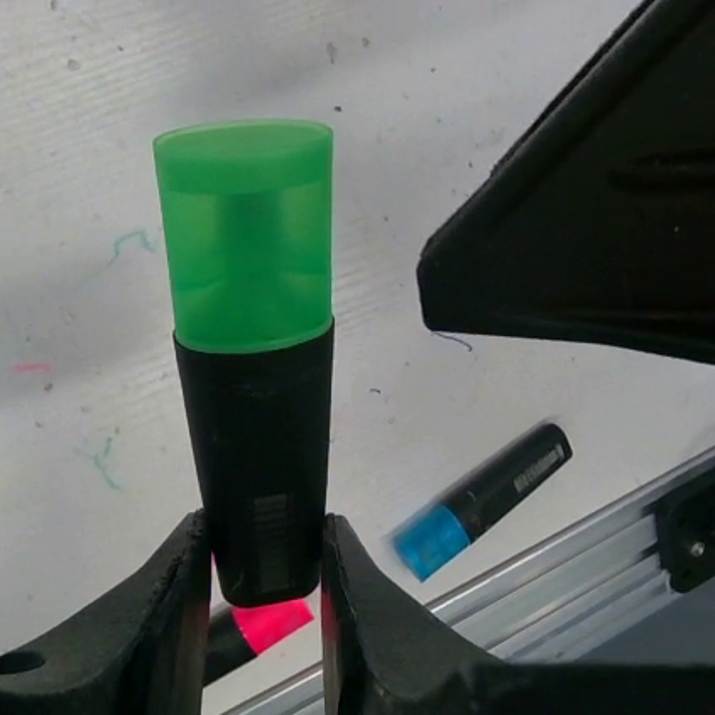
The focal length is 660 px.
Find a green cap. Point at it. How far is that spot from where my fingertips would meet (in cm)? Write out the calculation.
Where the fingertips would meet: pixel (271, 518), depth ≈ 14.8 cm
Green cap: pixel (242, 185), depth ≈ 9.1 cm
Ahead = object depth - fingertip depth = 9.1 - 14.8 = -5.7 cm
Right of the fingertips ≈ -0.1 cm
Down from the fingertips ≈ -5.5 cm
Straight-line distance = √(ahead² + right² + down²) = √((-5.7)² + (-0.1)² + (-5.5)²) = 7.9 cm
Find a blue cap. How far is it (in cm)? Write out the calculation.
Position in the image: (435, 538)
Edges: (404, 562), (457, 521)
Size in the image = √((457 - 404)² + (562 - 521)²) = 67 px
Actual size ≈ 3.4 cm
Depth = focal length · actual size / size in the image = 660 · 3.4 / 67 = 33.5 cm
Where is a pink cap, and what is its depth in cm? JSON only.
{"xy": [266, 624], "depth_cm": 30.8}
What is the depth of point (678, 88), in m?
0.074
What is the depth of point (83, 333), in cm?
25.7
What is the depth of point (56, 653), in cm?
7.3
